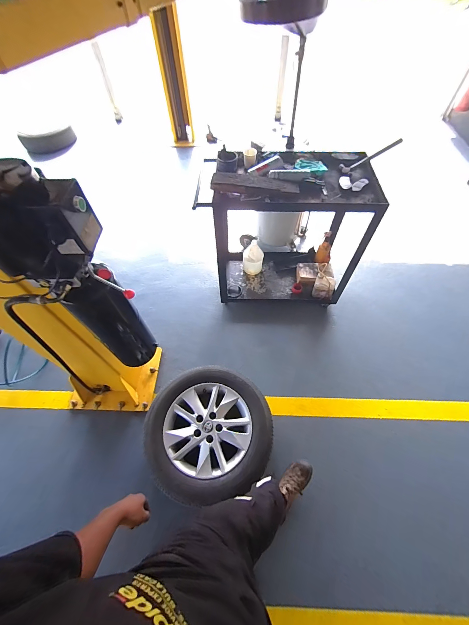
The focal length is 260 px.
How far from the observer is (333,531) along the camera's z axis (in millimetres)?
1331

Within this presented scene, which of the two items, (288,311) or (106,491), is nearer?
(106,491)

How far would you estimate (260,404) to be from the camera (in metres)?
1.32

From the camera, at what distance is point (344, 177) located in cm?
135.8

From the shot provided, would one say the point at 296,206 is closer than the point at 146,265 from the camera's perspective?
Yes

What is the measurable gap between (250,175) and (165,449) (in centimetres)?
139.2

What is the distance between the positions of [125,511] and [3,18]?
1.19m

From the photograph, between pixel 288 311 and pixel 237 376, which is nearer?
pixel 237 376

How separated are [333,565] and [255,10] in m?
2.61

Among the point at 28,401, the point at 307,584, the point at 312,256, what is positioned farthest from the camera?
the point at 312,256

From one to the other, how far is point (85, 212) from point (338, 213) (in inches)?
64.08

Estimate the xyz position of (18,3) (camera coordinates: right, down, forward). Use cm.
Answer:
(-53.9, -77.1, 65.8)

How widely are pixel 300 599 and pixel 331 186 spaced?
6.457 feet

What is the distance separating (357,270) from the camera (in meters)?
2.03

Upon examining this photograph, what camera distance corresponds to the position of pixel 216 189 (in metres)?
1.25

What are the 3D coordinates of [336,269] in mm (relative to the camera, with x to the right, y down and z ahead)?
(737, -311, 1903)

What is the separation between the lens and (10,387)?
1.48m

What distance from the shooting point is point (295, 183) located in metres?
1.30

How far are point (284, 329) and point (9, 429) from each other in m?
1.71

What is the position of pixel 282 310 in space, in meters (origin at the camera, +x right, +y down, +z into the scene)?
(0.337, -0.015, 1.848)

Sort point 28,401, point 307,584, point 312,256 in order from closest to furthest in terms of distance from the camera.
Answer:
point 307,584
point 28,401
point 312,256

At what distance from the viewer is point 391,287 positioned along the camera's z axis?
6.308ft

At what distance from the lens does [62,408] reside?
5.045 feet
